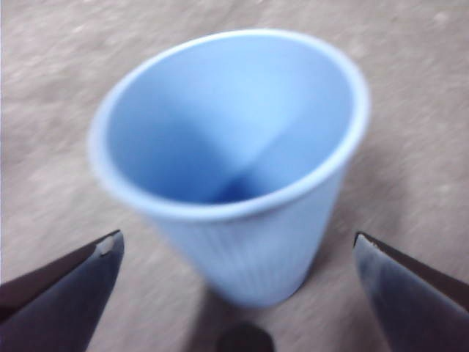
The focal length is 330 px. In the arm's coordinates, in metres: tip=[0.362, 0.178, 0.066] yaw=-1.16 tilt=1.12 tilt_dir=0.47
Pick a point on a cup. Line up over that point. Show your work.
Cup: pixel (234, 169)
Spot straight below the gripper: (250, 293)
Gap right in the image ~ -0.004 m
Gap up in the image ~ 0.049 m
Image right, in the arm's axes = (cos(yaw), sin(yaw)) = (cos(-1.16), sin(-1.16)) = (0.399, -0.917)
Image up, in the arm's axes = (-sin(yaw), cos(yaw)) = (0.917, 0.399)
Move = gap right * image right + gap up * image up = -0.004 * (0.399, -0.917) + 0.049 * (0.917, 0.399) = (0.043, 0.023) m
Goal = tip + move = (0.362, 0.178) + (0.043, 0.023) = (0.405, 0.201) m
Distance to move = sqrt(0.043**2 + 0.023**2) = 0.049 m
Already lined up (within 0.02 m)? 0.049 >= 0.02, so no
